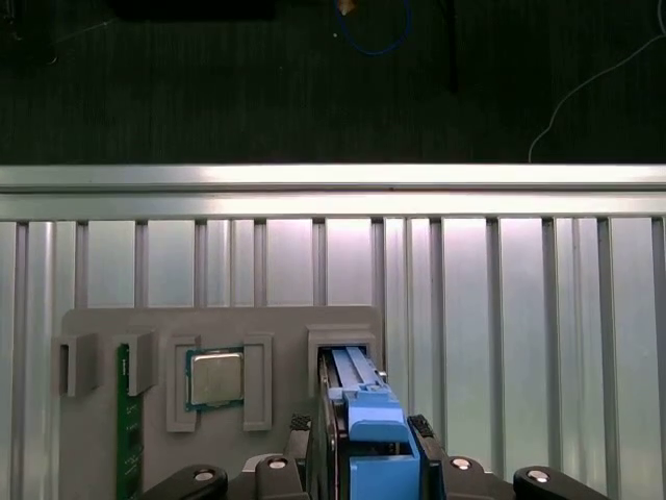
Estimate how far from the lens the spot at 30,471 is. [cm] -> around 26.5 cm
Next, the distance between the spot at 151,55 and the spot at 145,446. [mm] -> around 1139 mm
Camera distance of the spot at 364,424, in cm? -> around 11.9 cm
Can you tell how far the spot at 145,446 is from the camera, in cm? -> around 26.1 cm
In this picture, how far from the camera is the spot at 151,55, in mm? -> around 1109 mm
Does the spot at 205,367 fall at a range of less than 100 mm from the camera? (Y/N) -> N
